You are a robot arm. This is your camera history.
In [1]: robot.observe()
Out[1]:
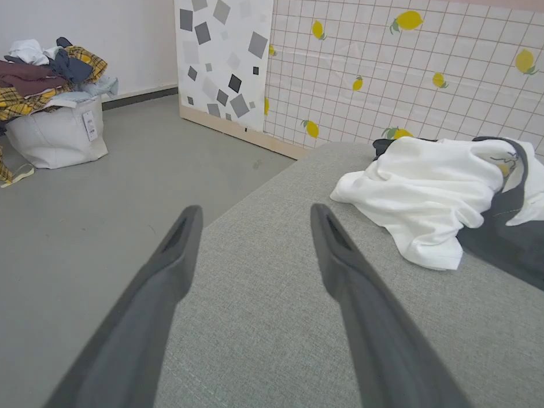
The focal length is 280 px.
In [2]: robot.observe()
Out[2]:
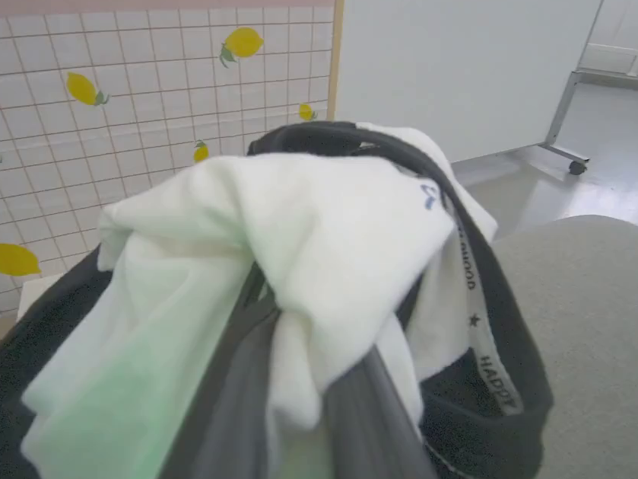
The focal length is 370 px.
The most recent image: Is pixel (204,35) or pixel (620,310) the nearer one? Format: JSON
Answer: {"estimate": "pixel (620,310)"}
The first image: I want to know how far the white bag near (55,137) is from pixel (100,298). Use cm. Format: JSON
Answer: {"estimate_cm": 69.7}
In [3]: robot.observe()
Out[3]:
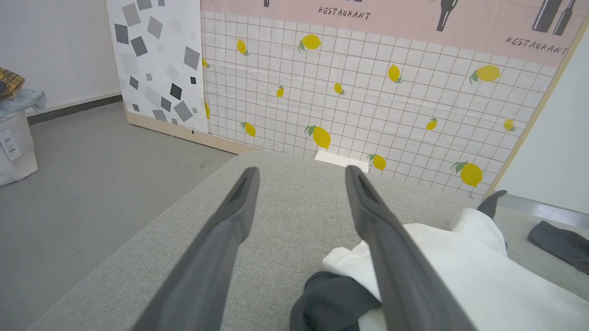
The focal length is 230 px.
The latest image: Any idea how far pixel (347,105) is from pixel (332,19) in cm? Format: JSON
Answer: {"estimate_cm": 30.3}
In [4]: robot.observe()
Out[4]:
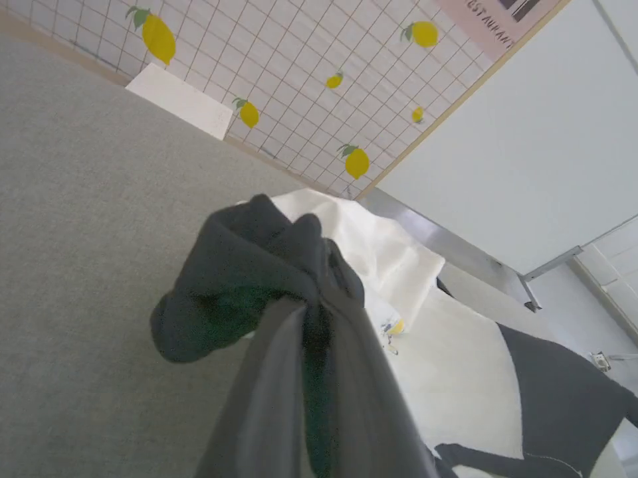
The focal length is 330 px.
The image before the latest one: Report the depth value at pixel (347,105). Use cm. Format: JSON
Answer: {"estimate_cm": 88.1}
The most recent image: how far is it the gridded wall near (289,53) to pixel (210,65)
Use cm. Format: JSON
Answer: {"estimate_cm": 19.2}
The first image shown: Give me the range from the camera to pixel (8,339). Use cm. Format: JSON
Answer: {"estimate_cm": 52.8}
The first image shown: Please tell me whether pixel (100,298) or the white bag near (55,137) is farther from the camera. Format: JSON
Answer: {"estimate": "white bag near (55,137)"}
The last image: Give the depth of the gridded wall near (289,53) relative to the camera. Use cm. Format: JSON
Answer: {"estimate_cm": 74.0}
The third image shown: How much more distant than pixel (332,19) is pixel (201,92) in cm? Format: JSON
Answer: {"estimate_cm": 27.7}
